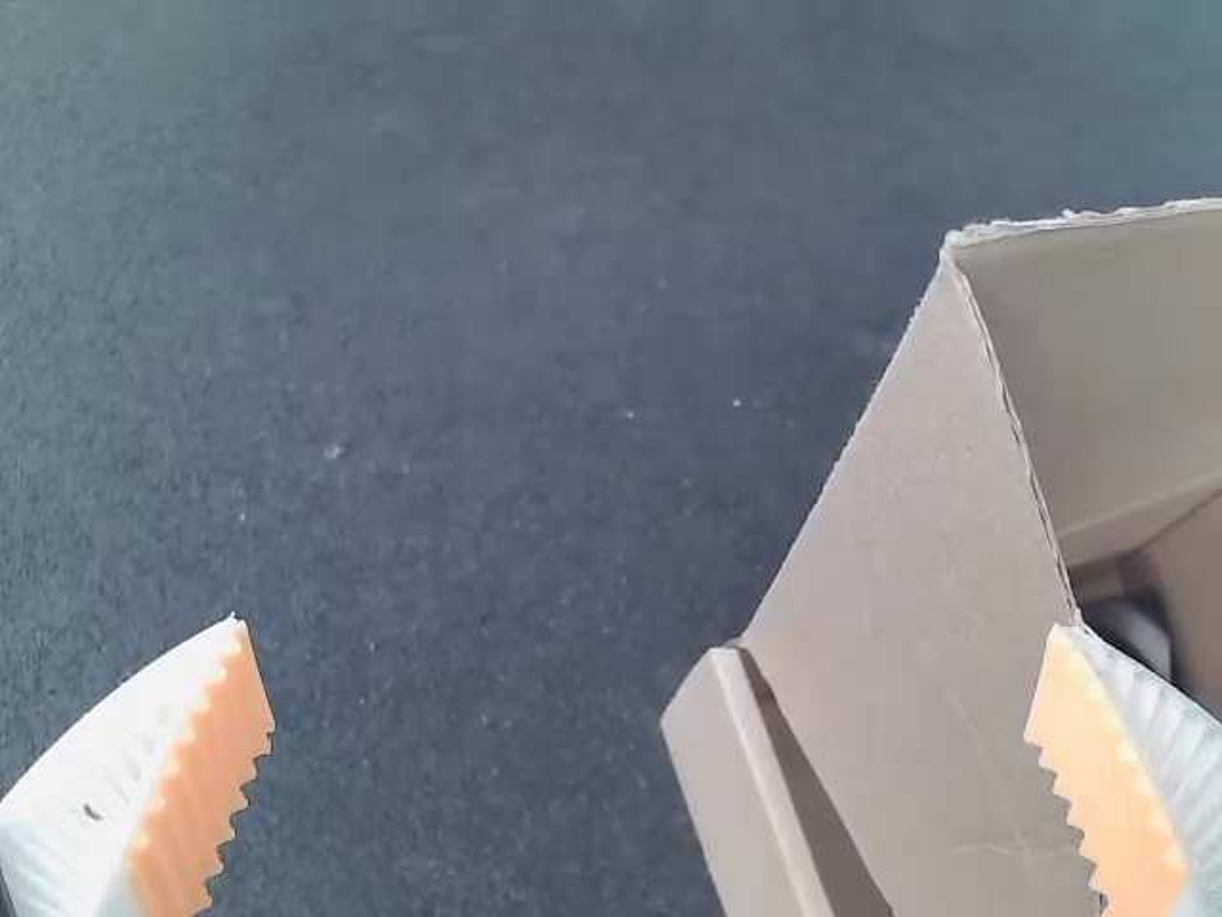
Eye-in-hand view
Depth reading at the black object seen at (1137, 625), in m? 0.307
